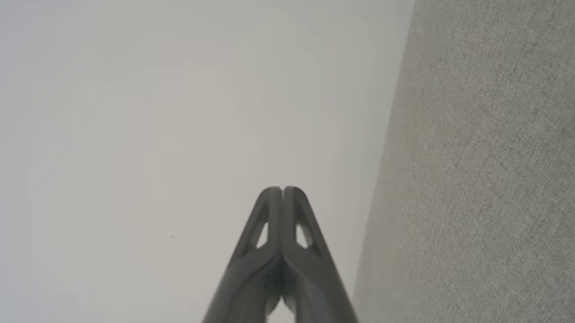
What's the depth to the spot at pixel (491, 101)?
About 209mm.
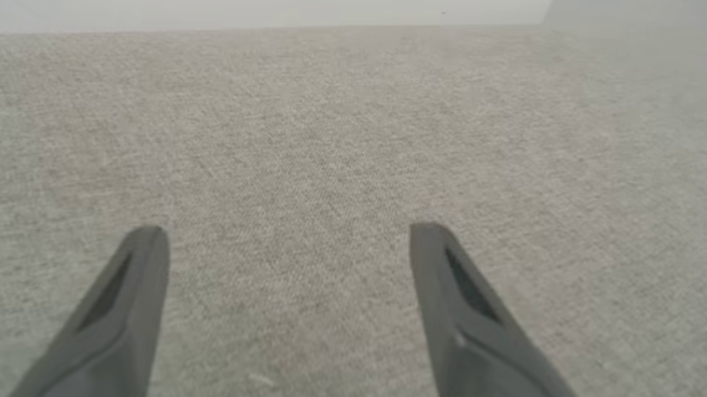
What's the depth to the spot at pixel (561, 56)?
About 272mm.
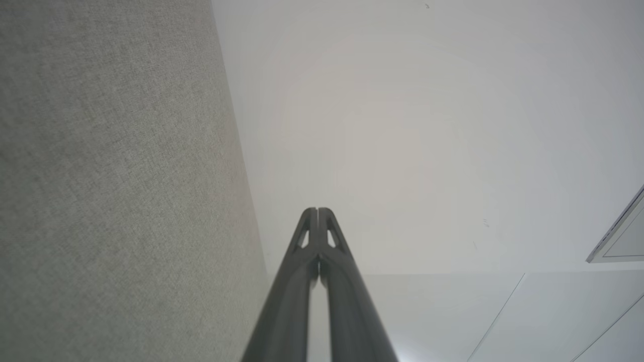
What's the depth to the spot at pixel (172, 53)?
About 217mm.
